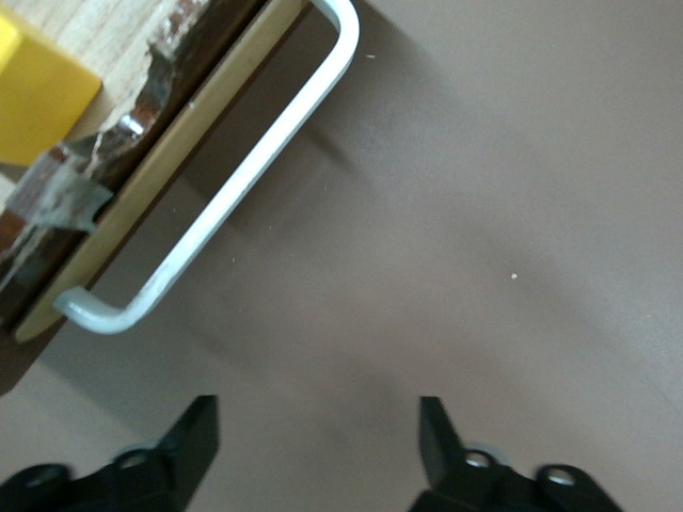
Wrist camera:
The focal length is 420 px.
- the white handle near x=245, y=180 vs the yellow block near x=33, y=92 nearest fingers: The white handle.
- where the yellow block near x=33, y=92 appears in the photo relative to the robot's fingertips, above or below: Above.
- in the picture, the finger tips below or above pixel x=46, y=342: Below.
